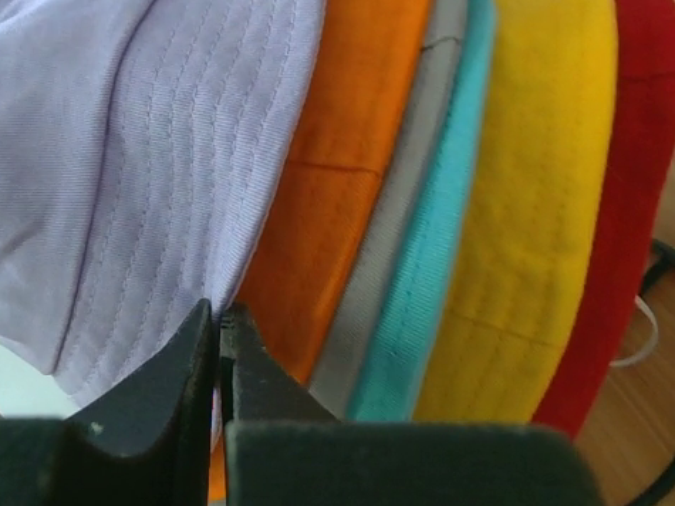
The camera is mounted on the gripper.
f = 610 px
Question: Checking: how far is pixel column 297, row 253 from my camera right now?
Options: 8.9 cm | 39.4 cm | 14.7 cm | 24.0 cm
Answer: 14.7 cm

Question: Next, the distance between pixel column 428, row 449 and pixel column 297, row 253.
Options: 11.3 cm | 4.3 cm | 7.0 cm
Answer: 11.3 cm

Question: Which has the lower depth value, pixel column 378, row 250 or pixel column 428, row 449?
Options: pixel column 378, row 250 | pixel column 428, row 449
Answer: pixel column 428, row 449

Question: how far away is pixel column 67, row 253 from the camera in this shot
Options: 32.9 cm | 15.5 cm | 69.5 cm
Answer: 15.5 cm

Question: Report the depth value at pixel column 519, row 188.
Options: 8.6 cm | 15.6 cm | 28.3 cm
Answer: 15.6 cm

